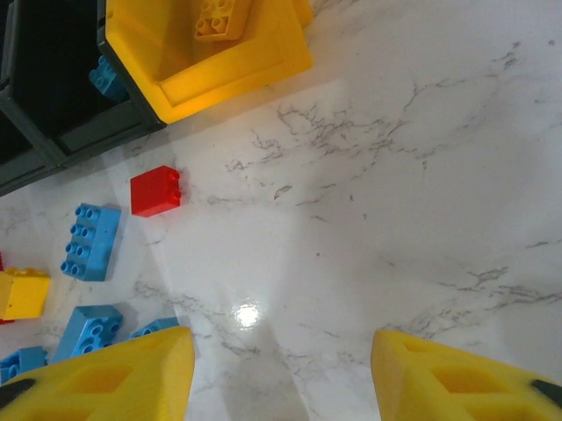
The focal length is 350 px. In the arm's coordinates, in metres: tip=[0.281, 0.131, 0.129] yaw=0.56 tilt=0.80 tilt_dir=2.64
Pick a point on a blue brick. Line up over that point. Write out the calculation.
Blue brick: pixel (107, 77)
Spot straight below the gripper: (377, 323)
Offset right in the image ≈ -0.223 m
Offset up in the image ≈ 0.209 m
Image right, in the arm's axes = (cos(yaw), sin(yaw)) = (cos(0.56), sin(0.56)) = (0.847, 0.531)
Image up, in the arm's axes = (-sin(yaw), cos(yaw)) = (-0.531, 0.847)
Move = offset right × image right + offset up × image up = -0.223 × (0.847, 0.531) + 0.209 × (-0.531, 0.847) = (-0.300, 0.059) m
New position = tip + move = (0.281, 0.131) + (-0.300, 0.059) = (-0.019, 0.190) m
Length of the move = √((-0.300)² + 0.059²) = 0.306 m
Lined up to begin with (within 0.02 m)? 0.306 ≥ 0.02, so no
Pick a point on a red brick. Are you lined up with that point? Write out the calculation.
Red brick: pixel (156, 190)
Spot straight below the gripper: (377, 323)
Offset right in the image ≈ -0.159 m
Offset up in the image ≈ 0.094 m
Image right, in the arm's axes = (cos(yaw), sin(yaw)) = (cos(0.56), sin(0.56)) = (0.847, 0.531)
Image up, in the arm's axes = (-sin(yaw), cos(yaw)) = (-0.531, 0.847)
Move = offset right × image right + offset up × image up = -0.159 × (0.847, 0.531) + 0.094 × (-0.531, 0.847) = (-0.185, -0.005) m
New position = tip + move = (0.281, 0.131) + (-0.185, -0.005) = (0.096, 0.126) m
Length of the move = √((-0.185)² + (-0.005)²) = 0.185 m
Lined up (within 0.02 m)? 0.185 ≥ 0.02, so no
